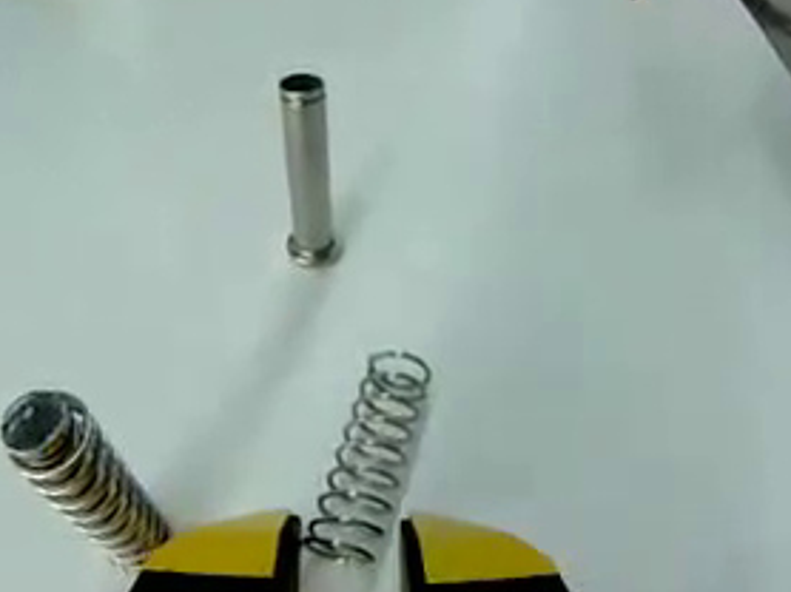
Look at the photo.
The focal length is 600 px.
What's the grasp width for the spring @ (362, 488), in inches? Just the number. 0.7
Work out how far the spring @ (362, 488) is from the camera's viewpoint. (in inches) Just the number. 5.1
